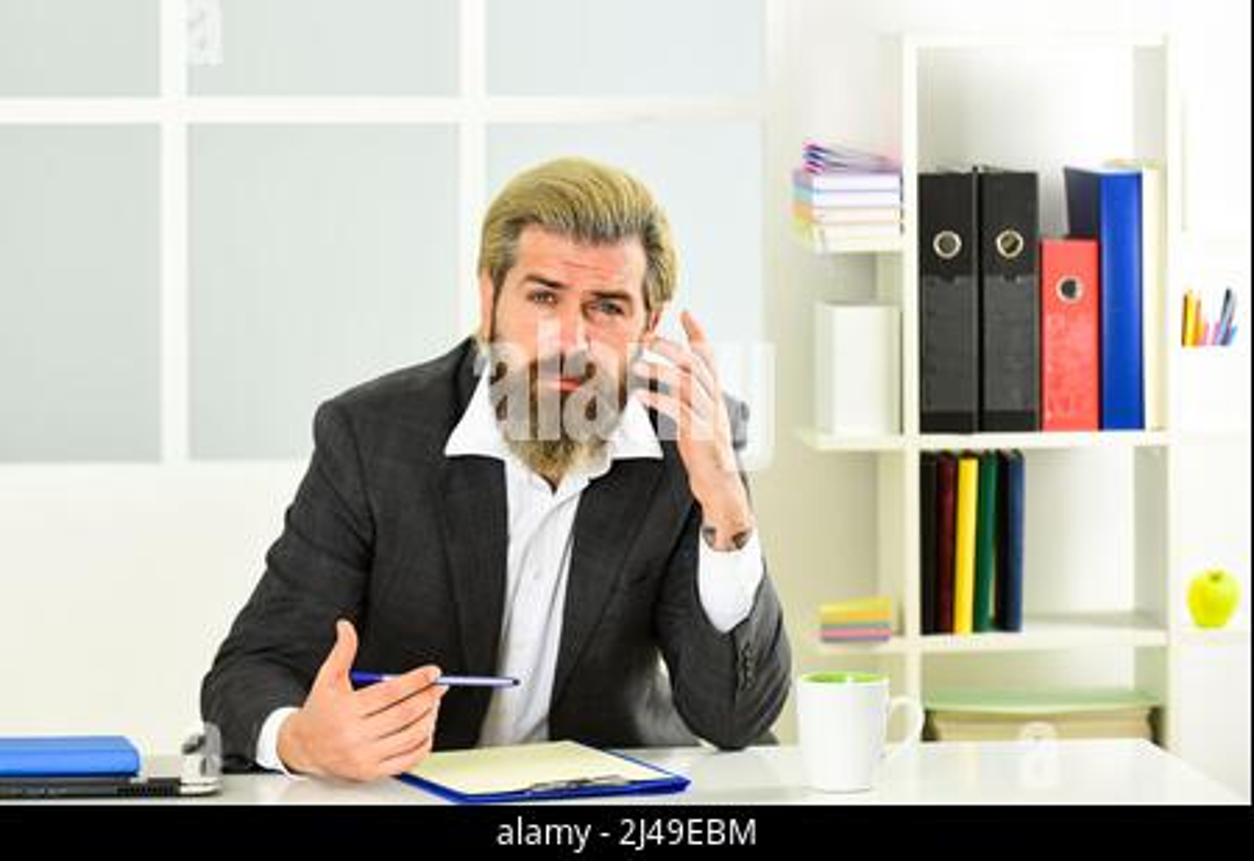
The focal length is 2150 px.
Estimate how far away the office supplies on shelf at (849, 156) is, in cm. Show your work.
Edge pixels: (801, 155), (900, 169)
Actual size ≈ 16.4 cm
Apparent size = √((900 − 801)² + (169 − 155)²) = 100 px
Distance = focal length × actual size / apparent size = 2150 × 16.4 / 100 = 352.6 cm
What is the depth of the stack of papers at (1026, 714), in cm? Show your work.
Edge pixels: (926, 714), (1160, 716)
Actual size ≈ 39.3 cm
Apparent size = √((1160 − 926)² + (716 − 714)²) = 234 px
Distance = focal length × actual size / apparent size = 2150 × 39.3 / 234 = 361.1 cm
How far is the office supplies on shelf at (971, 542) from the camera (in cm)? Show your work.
Edge pixels: (971, 452), (971, 632)
Actual size ≈ 30.1 cm
Apparent size = 632 − 452 = 180 px
Distance = focal length × actual size / apparent size = 2150 × 30.1 / 180 = 359.5 cm
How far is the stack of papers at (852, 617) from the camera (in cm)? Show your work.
Edge pixels: (818, 621), (895, 619)
Actual size ≈ 12.6 cm
Apparent size = √((895 − 818)² + (621 − 619)²) = 77 px
Distance = focal length × actual size / apparent size = 2150 × 12.6 / 77 = 351.8 cm
